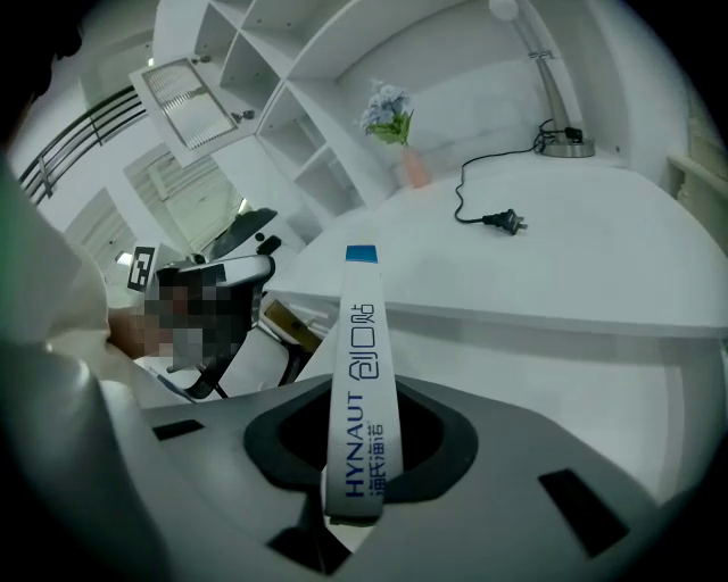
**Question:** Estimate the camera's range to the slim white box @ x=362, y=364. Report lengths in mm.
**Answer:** 83

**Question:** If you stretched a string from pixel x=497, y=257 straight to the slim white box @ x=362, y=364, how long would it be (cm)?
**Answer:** 16.8

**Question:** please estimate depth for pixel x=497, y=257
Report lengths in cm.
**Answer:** 14.8

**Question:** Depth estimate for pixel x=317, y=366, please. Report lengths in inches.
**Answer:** 10.0

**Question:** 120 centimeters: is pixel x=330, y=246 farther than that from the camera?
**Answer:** no

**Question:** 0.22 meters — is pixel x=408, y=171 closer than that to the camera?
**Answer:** no

